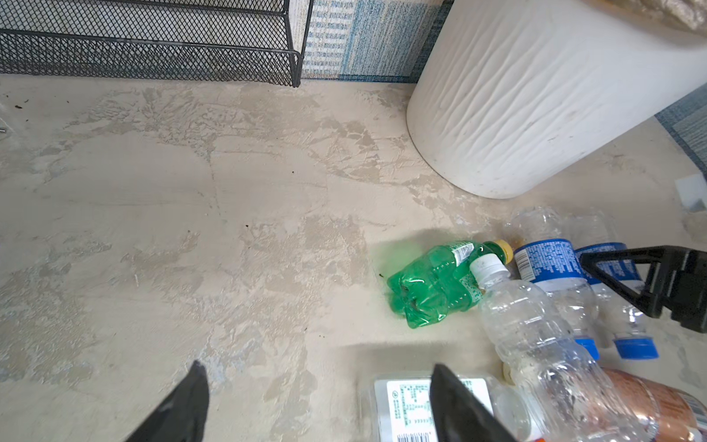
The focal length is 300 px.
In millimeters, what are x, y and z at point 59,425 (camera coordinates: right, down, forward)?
(-228, 149, 210)

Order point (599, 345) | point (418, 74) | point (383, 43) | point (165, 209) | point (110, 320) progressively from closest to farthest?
point (110, 320) < point (165, 209) < point (599, 345) < point (383, 43) < point (418, 74)

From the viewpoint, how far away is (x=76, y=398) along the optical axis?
0.219 m

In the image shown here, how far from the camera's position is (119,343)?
24.2 centimetres

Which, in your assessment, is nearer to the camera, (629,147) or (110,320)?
(110,320)

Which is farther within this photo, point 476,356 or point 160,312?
point 476,356

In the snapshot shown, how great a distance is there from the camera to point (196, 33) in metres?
0.348

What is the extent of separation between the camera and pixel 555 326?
0.288 metres

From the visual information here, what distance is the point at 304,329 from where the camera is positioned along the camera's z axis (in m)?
0.294

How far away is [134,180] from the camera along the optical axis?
304mm

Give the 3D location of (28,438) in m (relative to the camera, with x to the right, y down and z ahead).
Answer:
(-0.244, 0.154, 0.202)

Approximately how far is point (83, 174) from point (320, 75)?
34.9 cm

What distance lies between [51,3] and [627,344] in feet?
2.323

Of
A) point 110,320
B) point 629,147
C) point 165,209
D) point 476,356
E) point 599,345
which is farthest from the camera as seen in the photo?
point 629,147

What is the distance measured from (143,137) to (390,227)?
1.039 feet

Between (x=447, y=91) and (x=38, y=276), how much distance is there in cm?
46.7

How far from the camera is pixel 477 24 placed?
1.044ft

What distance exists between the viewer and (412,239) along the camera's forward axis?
0.376 meters

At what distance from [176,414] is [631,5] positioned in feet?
1.123

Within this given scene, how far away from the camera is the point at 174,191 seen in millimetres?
312

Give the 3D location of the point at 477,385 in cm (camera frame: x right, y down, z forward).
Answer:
(10.6, 13.5, 28.2)

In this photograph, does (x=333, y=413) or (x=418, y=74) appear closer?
(x=333, y=413)

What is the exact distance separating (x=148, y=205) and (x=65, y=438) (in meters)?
0.194
